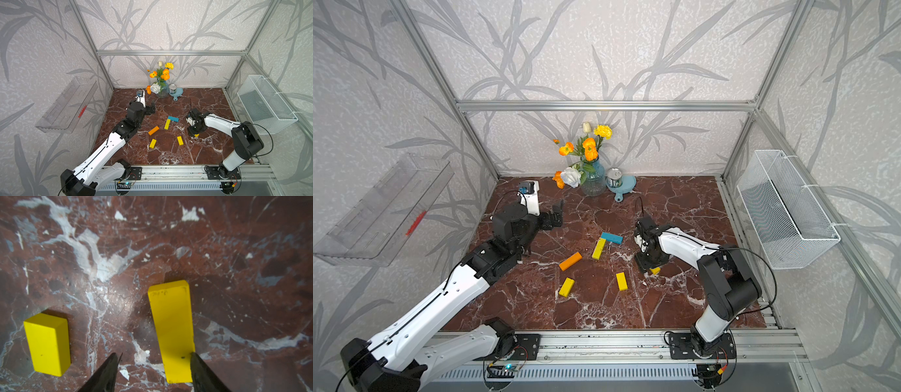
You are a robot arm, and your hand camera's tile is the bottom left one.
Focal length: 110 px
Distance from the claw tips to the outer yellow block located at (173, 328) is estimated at 3 centimeters.
